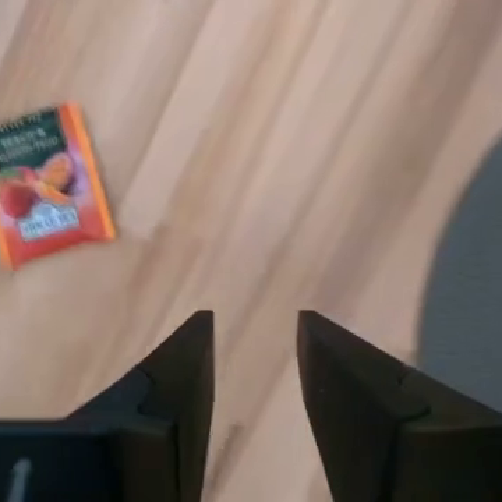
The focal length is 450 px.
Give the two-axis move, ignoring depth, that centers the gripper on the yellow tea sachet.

Left 0.112 m / up 0.025 m.

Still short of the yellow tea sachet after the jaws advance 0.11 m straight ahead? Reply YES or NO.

YES.

